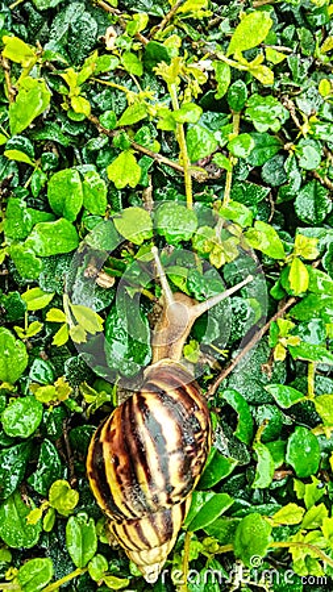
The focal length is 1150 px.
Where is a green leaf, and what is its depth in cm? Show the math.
Location: (127, 340)
Edge pixels: (128, 301), (128, 375)
Size in pixels = 375 - 301 = 74 px
True size ≈ 2.6 cm
Depth = focal length · true size / size in pixels = 1150 · 2.6 / 74 = 40.4 cm
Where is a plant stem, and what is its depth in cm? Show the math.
Location: (182, 149)
Edge pixels: (173, 84), (191, 208)
Size in pixels = √((191 - 173)² + (208 - 84)²) = 125 px
True size ≈ 4.3 cm
Depth = focal length · true size / size in pixels = 1150 · 4.3 / 125 = 39.6 cm
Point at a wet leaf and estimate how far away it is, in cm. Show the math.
Location: (28, 104)
Edge pixels: (12, 133), (41, 80)
Size in pixels = √((41 - 12)² + (133 - 80)²) = 60 px
True size ≈ 2.0 cm
Depth = focal length · true size / size in pixels = 1150 · 2.0 / 60 = 38.3 cm
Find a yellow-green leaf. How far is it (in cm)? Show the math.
Location: (298, 276)
Edge pixels: (296, 258), (299, 294)
Size in pixels = √((299 - 296)² + (294 - 258)²) = 36 px
True size ≈ 1.3 cm
Depth = focal length · true size / size in pixels = 1150 · 1.3 / 36 = 41.5 cm
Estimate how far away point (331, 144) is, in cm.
42.2
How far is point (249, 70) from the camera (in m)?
0.403
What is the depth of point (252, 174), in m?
0.421
